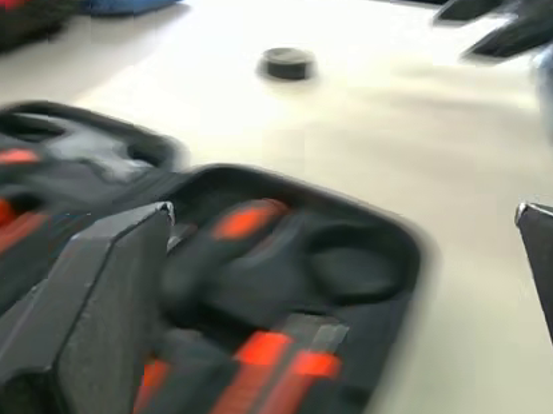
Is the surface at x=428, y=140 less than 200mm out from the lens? No
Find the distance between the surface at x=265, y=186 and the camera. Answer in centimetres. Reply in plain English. In camera coordinates, the surface at x=265, y=186 has a depth of 28.4cm.
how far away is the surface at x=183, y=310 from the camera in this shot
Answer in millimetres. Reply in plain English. From the lens, the surface at x=183, y=310 is about 214mm away.
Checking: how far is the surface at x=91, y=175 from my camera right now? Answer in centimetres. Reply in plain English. The surface at x=91, y=175 has a depth from the camera of 28.3cm.
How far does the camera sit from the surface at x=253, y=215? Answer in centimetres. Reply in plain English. Looking through the camera, the surface at x=253, y=215 is about 26.2cm away.
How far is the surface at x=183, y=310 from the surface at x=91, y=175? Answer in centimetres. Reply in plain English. Measured point to point, the surface at x=183, y=310 and the surface at x=91, y=175 are 10.9cm apart.
